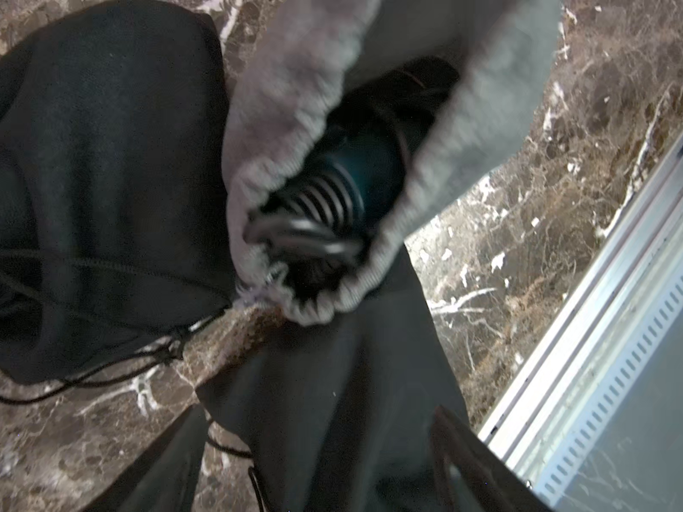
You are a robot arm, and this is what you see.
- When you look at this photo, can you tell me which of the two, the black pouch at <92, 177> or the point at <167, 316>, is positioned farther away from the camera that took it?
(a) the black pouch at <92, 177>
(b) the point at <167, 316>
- (b)
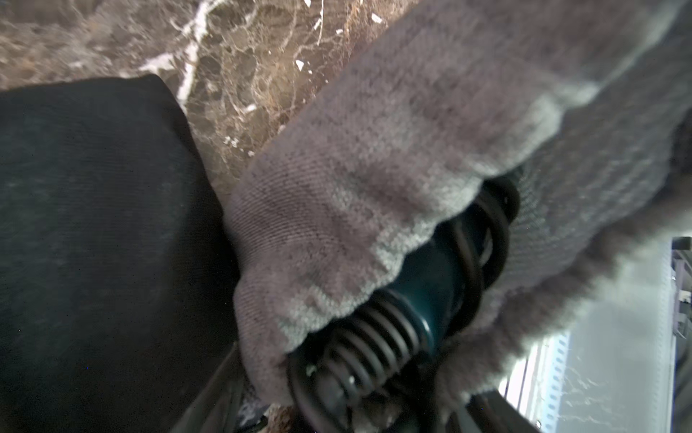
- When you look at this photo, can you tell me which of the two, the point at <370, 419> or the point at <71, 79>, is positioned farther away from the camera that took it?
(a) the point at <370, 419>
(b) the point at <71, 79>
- (b)
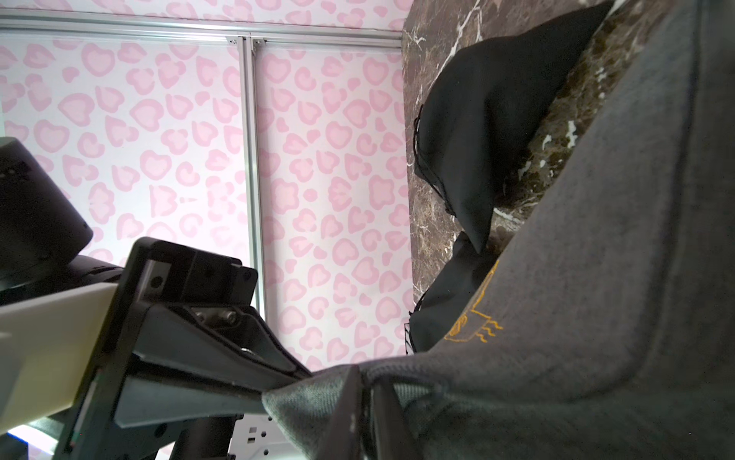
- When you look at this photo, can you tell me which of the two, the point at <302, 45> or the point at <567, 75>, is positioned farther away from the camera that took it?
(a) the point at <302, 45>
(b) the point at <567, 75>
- (a)
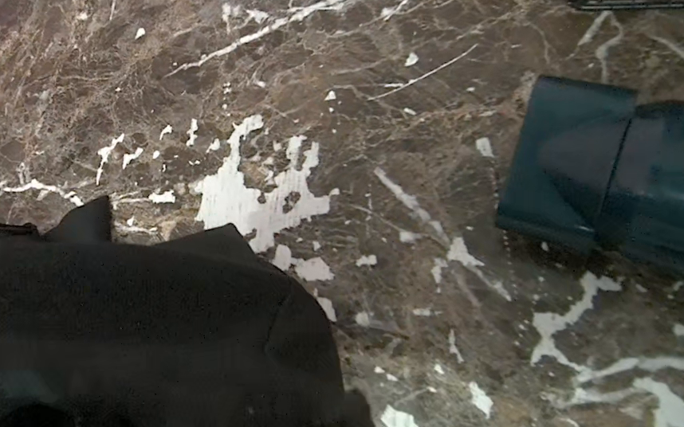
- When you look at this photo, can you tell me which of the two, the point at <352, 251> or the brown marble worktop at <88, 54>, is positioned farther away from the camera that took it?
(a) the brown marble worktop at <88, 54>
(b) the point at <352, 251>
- (a)
